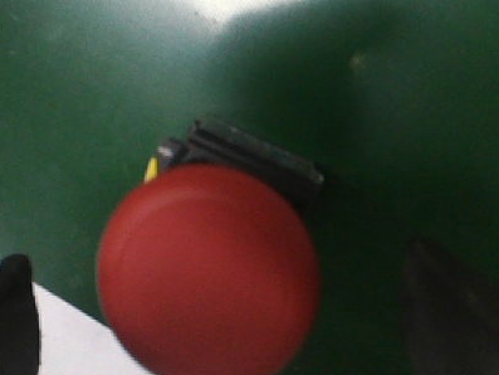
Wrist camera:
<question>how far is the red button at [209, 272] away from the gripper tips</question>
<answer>18 millimetres</answer>
